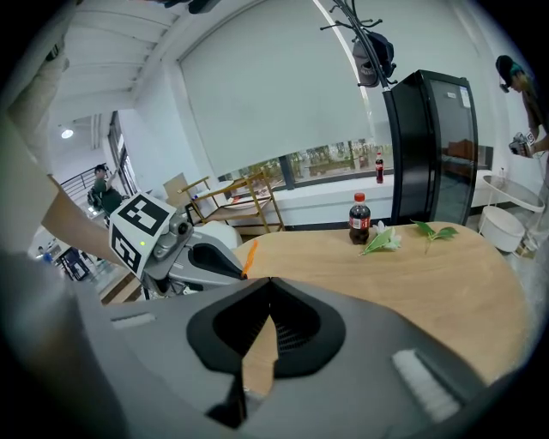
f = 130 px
How far is pixel (334, 156) to pixel (315, 269), in metres? No need to be exact. Digits only.
=> 1.13
How far is pixel (249, 174) to pixel (190, 111), in metres? No need to be exact. Digits only.
=> 1.10
How far is pixel (321, 160) to pixel (218, 210), in metres? No need to be exact. Digits only.
=> 1.13
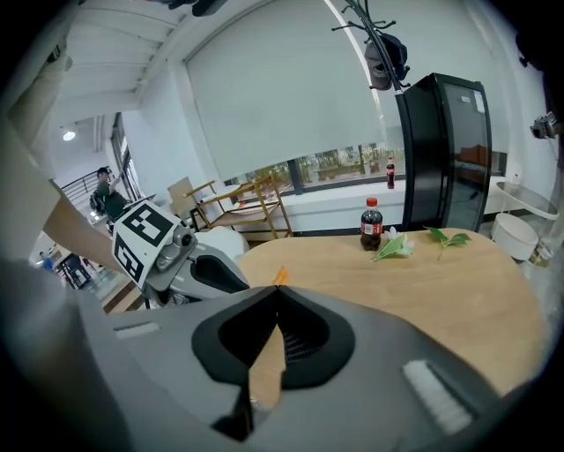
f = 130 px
How far is pixel (258, 192) to pixel (253, 135), in metres? No need to be exact. Digits only.
=> 0.74
How far is pixel (211, 196) to pixel (361, 148), in metres? No need to be exact. Digits only.
=> 1.34
How far is pixel (283, 162) to pixel (357, 147), in metres? No need to be exact. Digits only.
=> 0.70
